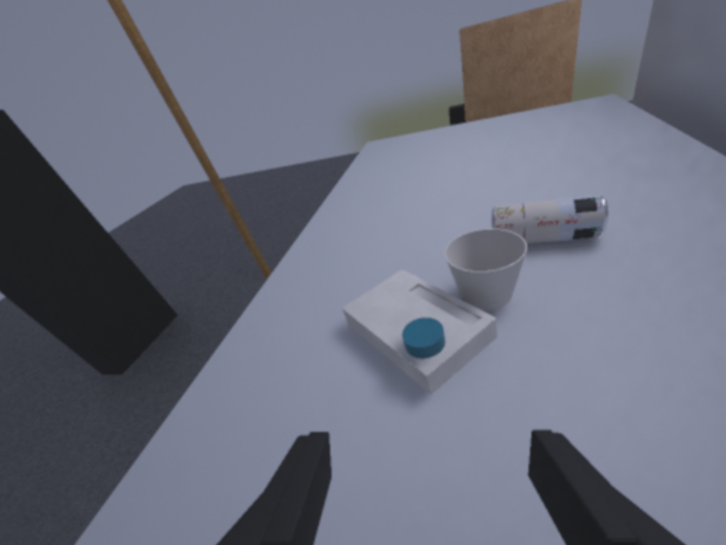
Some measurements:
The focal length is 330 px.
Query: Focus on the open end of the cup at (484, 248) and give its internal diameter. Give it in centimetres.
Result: 8
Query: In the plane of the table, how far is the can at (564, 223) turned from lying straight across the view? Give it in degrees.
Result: 16
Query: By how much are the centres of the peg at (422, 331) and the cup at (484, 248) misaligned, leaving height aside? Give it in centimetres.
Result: 12
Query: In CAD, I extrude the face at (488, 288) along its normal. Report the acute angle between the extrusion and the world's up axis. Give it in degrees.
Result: 77
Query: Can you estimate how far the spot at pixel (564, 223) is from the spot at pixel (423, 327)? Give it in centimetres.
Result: 24
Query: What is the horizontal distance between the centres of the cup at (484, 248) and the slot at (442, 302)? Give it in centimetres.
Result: 6
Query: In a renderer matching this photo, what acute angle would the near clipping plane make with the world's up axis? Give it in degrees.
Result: 32
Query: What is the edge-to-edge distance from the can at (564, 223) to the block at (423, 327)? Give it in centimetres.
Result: 12
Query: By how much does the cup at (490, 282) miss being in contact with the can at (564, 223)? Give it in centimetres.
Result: 5
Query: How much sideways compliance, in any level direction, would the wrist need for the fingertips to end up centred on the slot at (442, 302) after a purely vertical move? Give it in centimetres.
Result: 22
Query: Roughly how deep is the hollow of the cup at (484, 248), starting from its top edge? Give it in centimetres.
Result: 6
